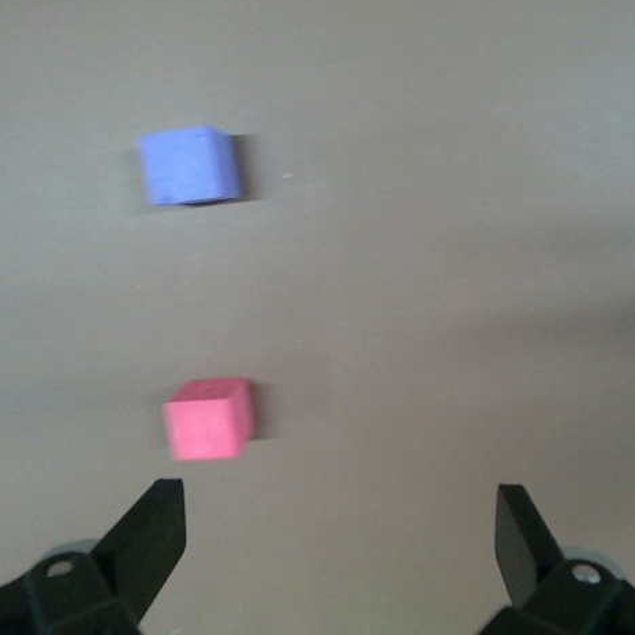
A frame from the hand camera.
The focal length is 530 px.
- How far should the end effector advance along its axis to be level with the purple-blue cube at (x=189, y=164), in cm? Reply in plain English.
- In the gripper's forward direction, the gap from the tips to the purple-blue cube at (x=189, y=164) measures 29cm.
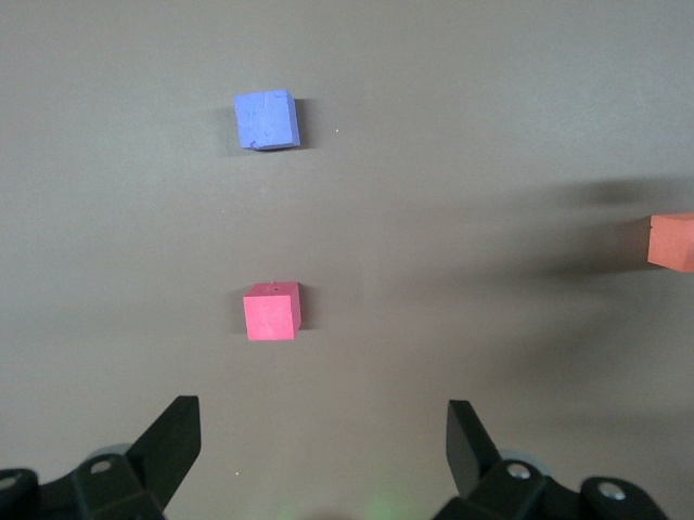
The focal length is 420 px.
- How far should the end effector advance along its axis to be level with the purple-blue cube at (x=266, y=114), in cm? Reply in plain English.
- In the gripper's forward direction, the gap from the tips to the purple-blue cube at (x=266, y=114) measures 33cm.
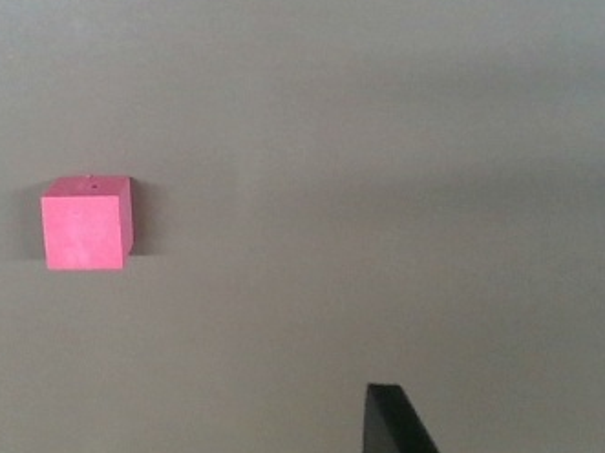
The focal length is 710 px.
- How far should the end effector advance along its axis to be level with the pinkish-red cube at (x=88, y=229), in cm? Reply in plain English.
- In the gripper's forward direction, the gap from the tips to the pinkish-red cube at (x=88, y=229) measures 38cm.
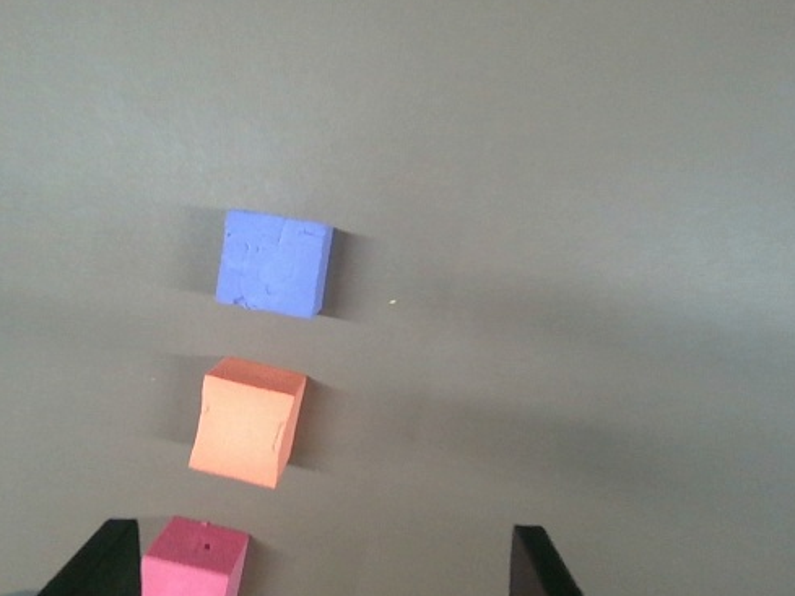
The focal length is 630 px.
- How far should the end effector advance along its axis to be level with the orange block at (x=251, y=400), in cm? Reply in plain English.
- In the gripper's forward direction, the gap from the tips to the orange block at (x=251, y=400) measures 23cm.
